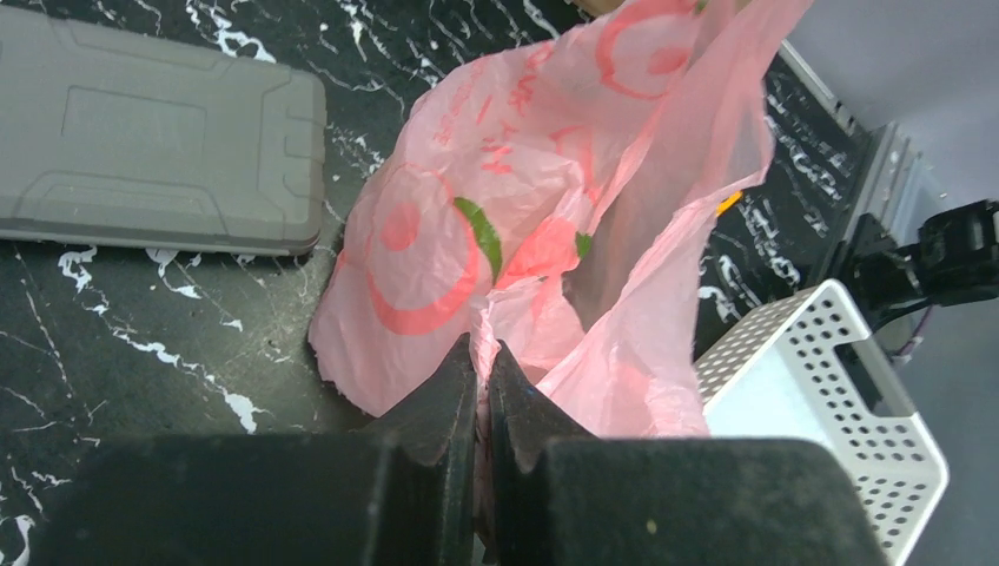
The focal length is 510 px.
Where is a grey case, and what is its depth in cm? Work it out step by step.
Position in the image: (160, 132)
Opposite edges: (152, 245), (165, 42)
Apparent span = sqrt((165 - 152)^2 + (245 - 42)^2) = 203 px
Real span ≈ 12.0 cm
Depth = focal length * real span / apparent span = 510 * 12.0 / 203 = 30.1 cm
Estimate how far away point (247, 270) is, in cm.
32.9
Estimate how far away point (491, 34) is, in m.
0.460
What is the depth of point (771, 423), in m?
0.487
